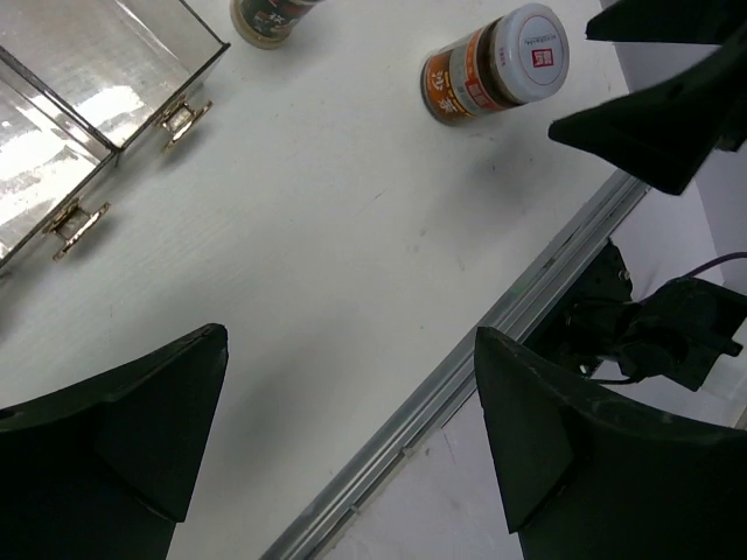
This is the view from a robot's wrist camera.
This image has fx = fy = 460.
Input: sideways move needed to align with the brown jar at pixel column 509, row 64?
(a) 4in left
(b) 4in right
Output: b
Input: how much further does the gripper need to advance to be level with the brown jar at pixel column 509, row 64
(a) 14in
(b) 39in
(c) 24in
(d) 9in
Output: d
